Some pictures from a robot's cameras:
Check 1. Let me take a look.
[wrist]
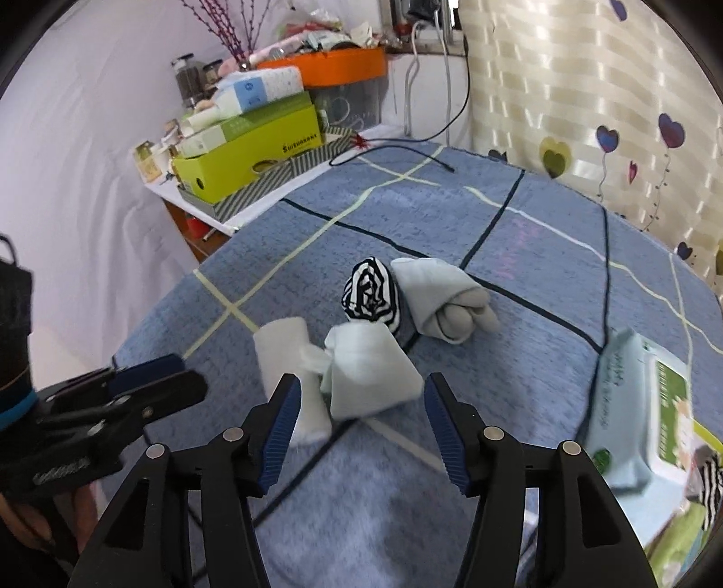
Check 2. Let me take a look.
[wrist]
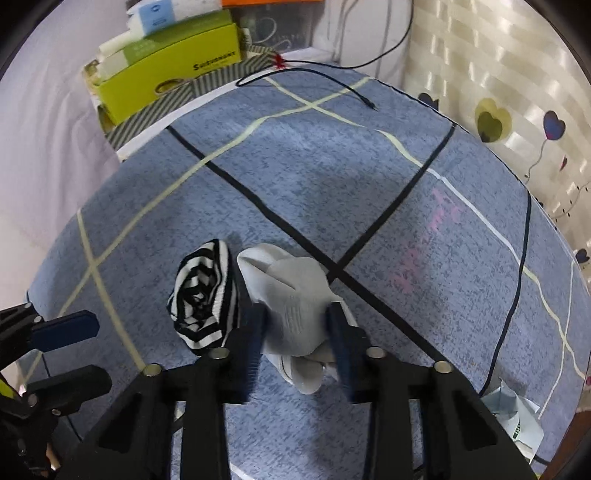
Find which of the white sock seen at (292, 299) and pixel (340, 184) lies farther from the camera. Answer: pixel (340, 184)
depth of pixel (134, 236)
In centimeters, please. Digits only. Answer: 17.1
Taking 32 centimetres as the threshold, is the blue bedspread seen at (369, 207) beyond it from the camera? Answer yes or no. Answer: No
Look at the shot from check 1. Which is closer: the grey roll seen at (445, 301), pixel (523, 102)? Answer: grey roll seen at (445, 301)
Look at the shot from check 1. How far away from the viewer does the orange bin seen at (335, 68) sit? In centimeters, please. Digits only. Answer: 38.6
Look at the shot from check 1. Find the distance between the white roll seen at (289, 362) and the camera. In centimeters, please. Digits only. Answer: 20.0
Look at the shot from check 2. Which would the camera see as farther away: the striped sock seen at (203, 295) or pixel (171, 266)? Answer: pixel (171, 266)
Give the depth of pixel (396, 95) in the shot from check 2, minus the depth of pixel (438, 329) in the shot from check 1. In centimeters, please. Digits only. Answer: 5.7
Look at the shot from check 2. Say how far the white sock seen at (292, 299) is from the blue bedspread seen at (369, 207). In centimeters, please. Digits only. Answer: 11.1
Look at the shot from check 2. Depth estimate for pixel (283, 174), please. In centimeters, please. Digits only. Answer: 19.1
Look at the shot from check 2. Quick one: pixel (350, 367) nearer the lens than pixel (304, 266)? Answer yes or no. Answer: Yes
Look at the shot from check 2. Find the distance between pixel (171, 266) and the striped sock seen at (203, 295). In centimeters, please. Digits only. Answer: 5.5
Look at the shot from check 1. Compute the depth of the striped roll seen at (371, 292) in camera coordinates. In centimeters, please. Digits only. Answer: 22.2
